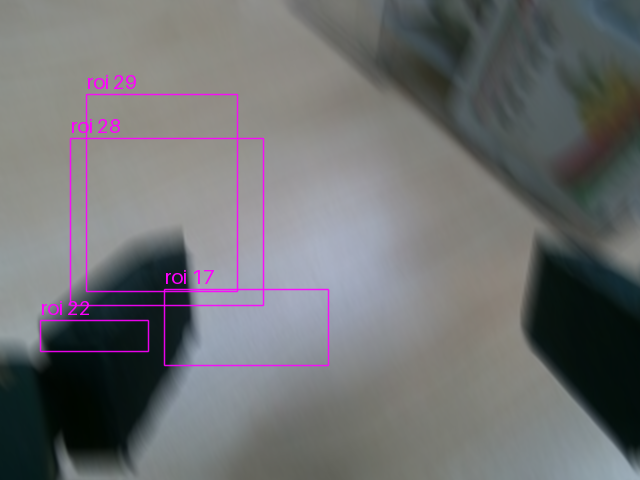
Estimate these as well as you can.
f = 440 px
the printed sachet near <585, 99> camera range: 14 centimeters
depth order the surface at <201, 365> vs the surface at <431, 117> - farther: the surface at <431, 117>
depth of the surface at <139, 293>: 7 centimeters
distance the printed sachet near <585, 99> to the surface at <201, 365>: 15 centimeters
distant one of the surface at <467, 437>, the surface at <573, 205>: the surface at <573, 205>
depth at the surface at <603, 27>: 13 centimeters
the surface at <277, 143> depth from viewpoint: 20 centimeters
